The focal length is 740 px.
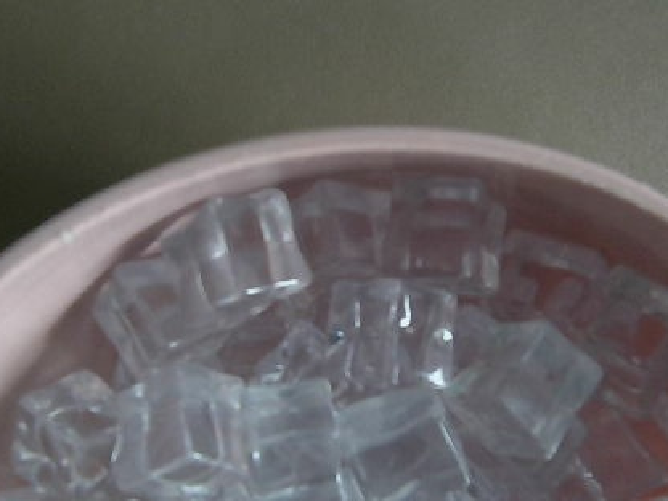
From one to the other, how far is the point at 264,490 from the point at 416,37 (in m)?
0.128

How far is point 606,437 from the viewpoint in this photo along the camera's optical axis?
0.176 metres

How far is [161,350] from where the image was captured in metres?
0.165

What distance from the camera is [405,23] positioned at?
209 millimetres

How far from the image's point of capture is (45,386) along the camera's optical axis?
6.99 inches

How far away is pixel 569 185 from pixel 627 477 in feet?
0.312

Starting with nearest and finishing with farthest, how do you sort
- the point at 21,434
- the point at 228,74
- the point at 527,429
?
the point at 527,429 → the point at 21,434 → the point at 228,74

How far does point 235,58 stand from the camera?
0.208 metres

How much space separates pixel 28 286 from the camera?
13.0cm

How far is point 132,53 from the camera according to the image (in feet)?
0.679

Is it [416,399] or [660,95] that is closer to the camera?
[416,399]

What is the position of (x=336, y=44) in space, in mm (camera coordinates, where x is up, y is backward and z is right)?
(57, -209, 1)

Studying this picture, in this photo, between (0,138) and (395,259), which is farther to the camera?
(0,138)

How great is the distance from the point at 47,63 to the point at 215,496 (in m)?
0.123

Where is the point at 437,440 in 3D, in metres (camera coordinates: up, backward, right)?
(-0.042, -0.162, 0.023)

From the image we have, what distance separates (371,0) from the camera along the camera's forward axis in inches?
8.15

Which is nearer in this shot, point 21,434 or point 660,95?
point 21,434

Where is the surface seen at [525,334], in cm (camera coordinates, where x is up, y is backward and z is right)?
(-1.9, -16.1, 4.2)

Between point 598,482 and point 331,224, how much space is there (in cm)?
9.5

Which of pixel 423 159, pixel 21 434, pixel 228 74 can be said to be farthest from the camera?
pixel 228 74

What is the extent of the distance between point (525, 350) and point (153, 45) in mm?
128

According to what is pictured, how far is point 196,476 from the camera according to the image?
16.2cm

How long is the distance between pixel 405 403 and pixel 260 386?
0.033 m
